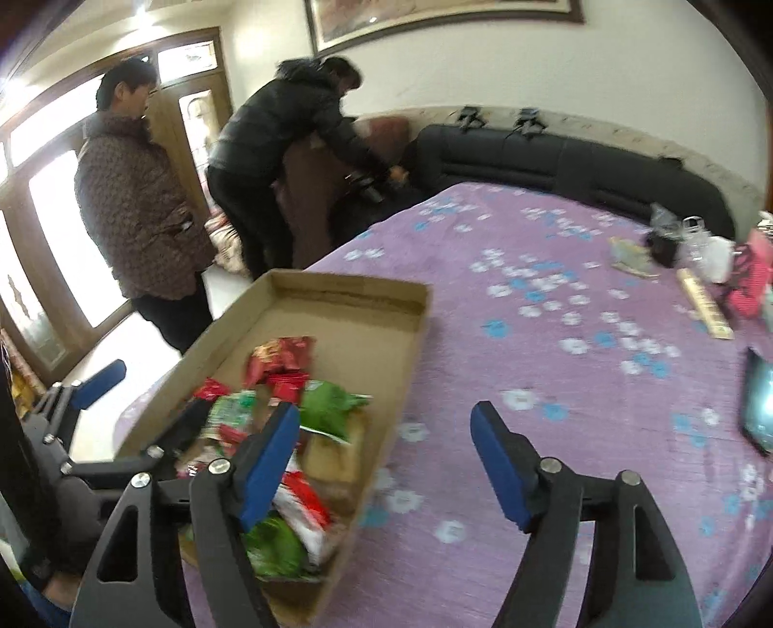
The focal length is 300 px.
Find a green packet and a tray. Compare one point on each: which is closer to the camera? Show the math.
Green packet: at (328, 406), depth: about 19.5 cm
Tray: at (411, 338), depth: about 29.3 cm
Compare the depths: 19.5 < 29.3
Closer: green packet
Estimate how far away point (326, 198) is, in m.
1.33
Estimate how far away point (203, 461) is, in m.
0.18
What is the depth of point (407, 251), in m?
0.43
